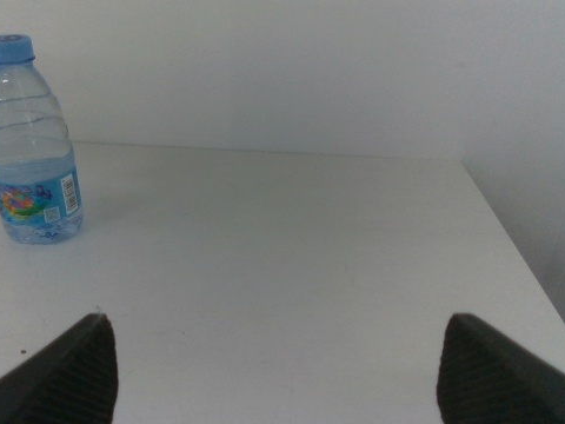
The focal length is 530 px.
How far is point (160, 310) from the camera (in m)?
0.38
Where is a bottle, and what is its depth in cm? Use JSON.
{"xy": [27, 140], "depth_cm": 40.3}
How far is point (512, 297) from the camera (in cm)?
39.9
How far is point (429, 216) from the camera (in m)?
0.51
